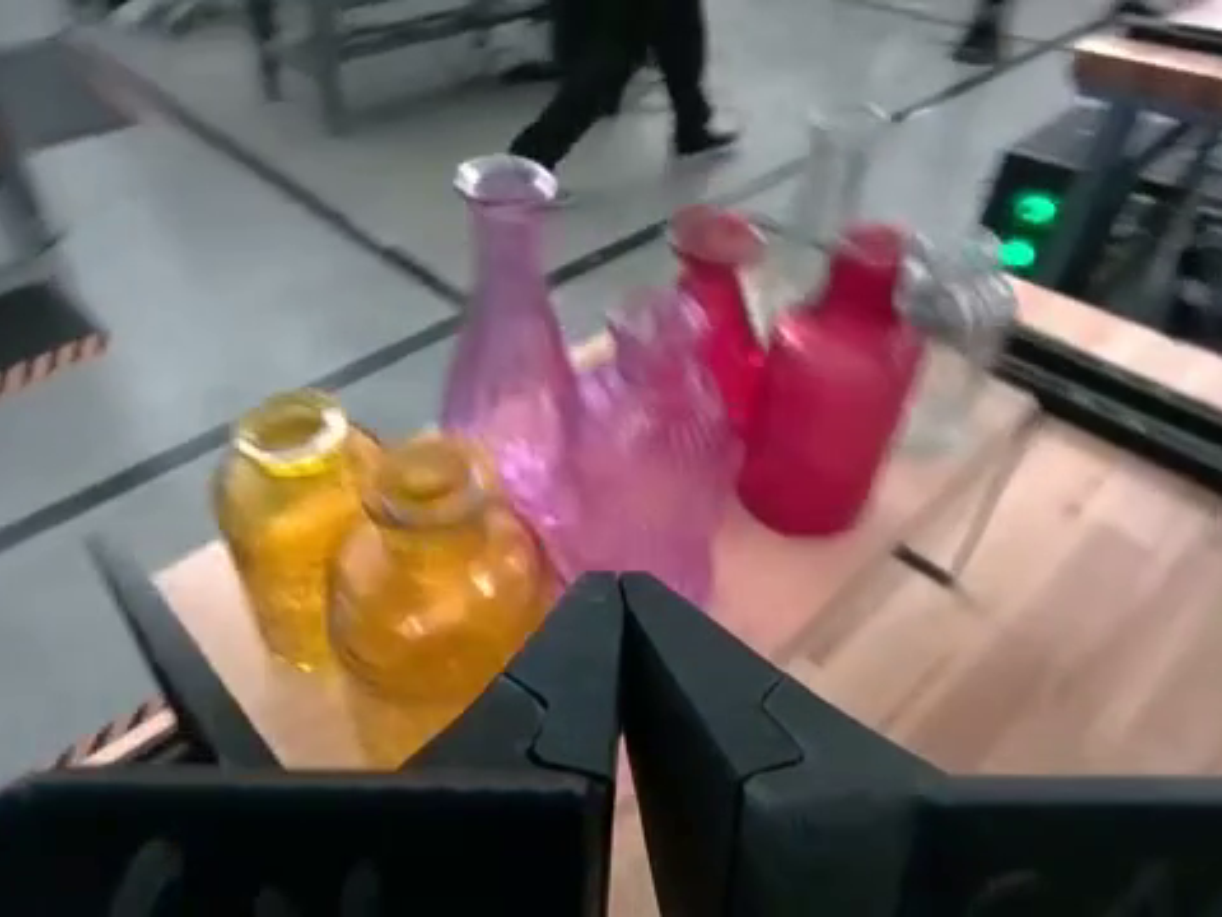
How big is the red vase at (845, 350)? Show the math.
Real size ≈ 12.9 cm
Opposite edges: (787, 534), (884, 228)
Apparent size = √((884 - 787)² + (534 - 228)²) = 321 px
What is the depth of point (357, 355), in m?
2.18
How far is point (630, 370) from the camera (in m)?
0.26
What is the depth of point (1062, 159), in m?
1.86
